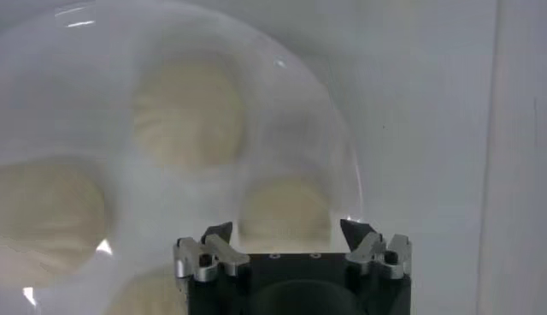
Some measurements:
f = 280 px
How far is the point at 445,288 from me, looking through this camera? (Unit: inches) around 12.7 inches
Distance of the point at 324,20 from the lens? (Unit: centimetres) around 25.8 centimetres
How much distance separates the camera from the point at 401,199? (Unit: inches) around 11.6 inches
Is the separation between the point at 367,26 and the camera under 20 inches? yep
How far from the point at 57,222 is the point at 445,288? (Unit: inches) around 15.2 inches
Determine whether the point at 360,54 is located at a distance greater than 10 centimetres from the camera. yep
